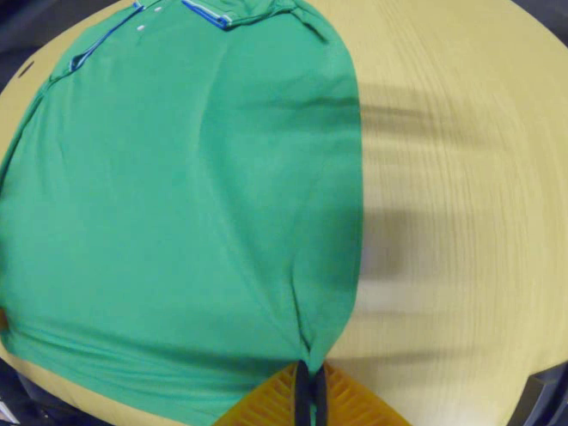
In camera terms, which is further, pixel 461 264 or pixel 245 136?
pixel 245 136

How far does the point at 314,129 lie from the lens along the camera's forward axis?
144 millimetres

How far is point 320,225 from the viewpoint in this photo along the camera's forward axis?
13.5 centimetres

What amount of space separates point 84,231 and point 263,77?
0.163 m

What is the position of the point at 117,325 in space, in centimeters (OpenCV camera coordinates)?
(-11.0, 7.6, 13.9)

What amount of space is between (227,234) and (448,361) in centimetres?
14.4

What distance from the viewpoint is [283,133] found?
0.146 meters

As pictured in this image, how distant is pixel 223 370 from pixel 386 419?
0.093m

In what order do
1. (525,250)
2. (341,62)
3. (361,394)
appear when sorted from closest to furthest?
(361,394) < (525,250) < (341,62)

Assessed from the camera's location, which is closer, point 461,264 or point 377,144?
point 461,264

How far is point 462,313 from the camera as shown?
0.114 m

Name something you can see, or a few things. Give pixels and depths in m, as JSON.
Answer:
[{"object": "table", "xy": [498, 188], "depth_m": 0.125}]

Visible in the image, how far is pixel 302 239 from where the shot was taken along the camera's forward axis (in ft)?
0.441

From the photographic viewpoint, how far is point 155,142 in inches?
6.09

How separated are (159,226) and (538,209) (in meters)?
0.231

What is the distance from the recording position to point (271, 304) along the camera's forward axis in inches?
5.11

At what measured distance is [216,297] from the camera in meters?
0.134

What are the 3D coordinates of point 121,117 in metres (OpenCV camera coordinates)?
(-0.119, -0.083, 0.163)
